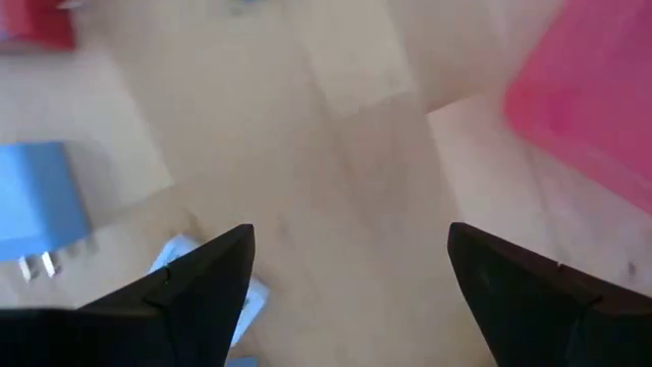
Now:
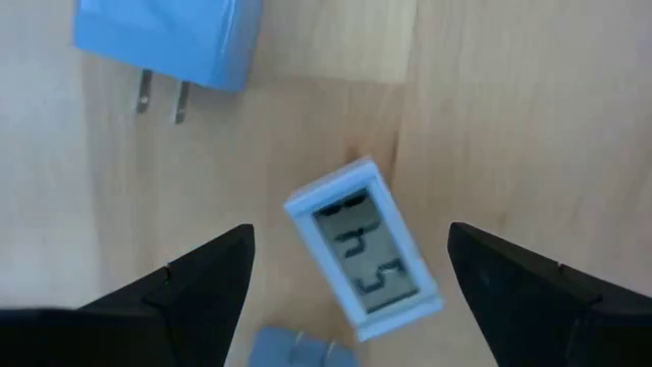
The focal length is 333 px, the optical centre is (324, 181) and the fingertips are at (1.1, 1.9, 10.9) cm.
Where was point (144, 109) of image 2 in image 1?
[36, 275]
